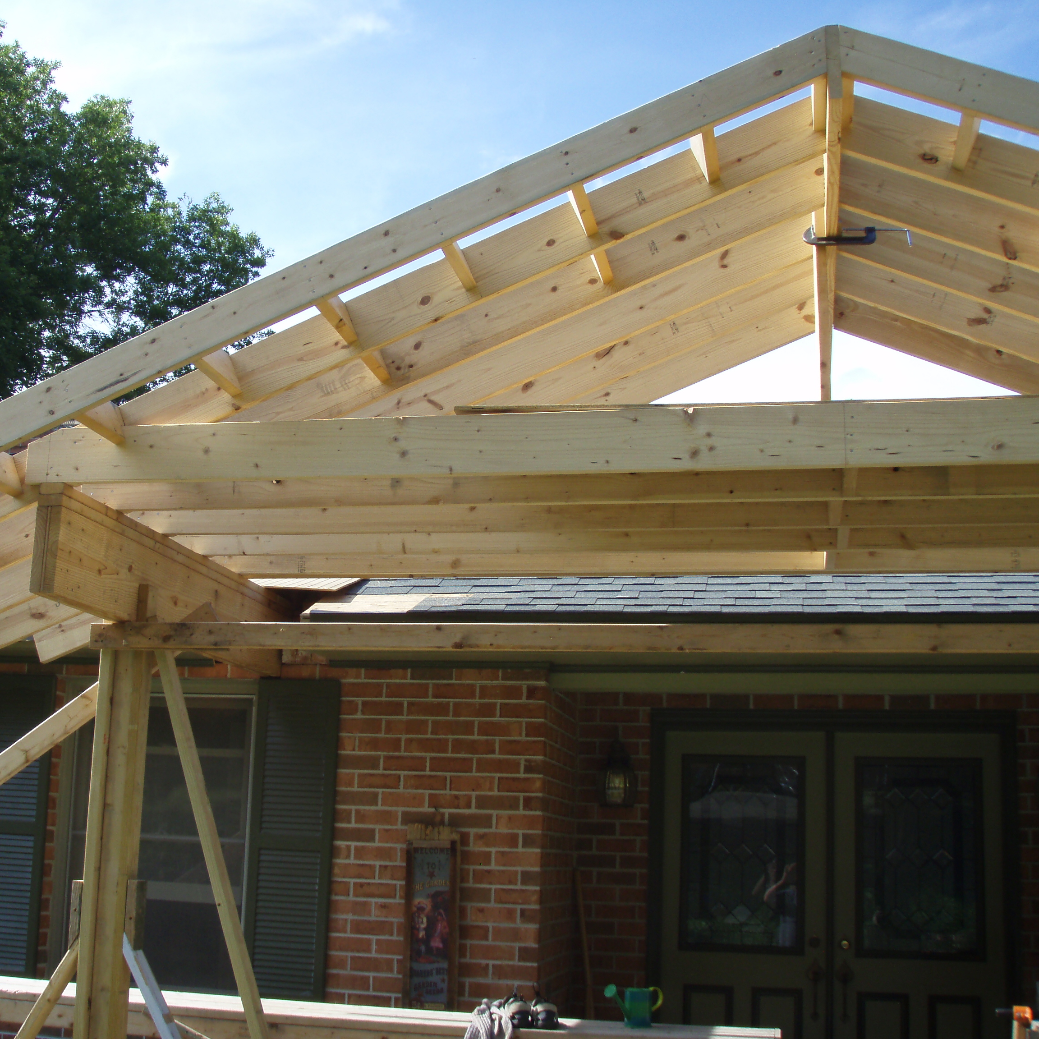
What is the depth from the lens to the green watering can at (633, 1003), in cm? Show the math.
Edges: (604, 994), (663, 994)
Physical size across the line of sight ≈ 26.0 cm
Apparent size = 663 − 604 = 59 px
Focal length ≈ 1170 px
Depth = focal length × physical size ÷ apparent size = 1170 × 26.0 ÷ 59 = 515.6 cm
